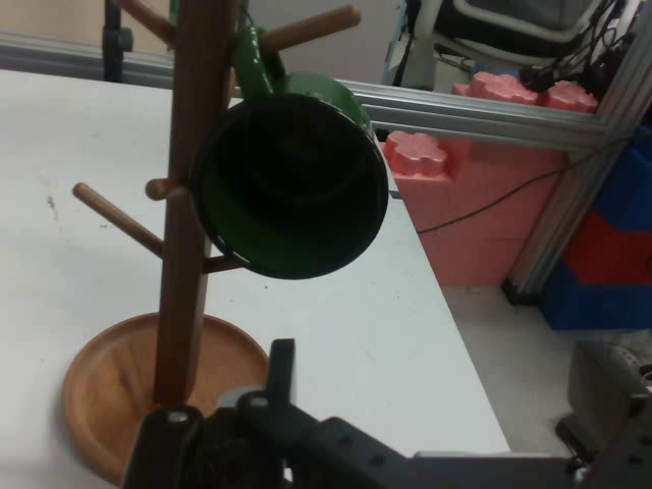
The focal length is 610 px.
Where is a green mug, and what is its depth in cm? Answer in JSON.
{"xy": [288, 182], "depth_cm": 36.3}
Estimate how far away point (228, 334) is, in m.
0.47
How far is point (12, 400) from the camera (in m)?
0.43
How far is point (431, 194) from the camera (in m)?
1.31
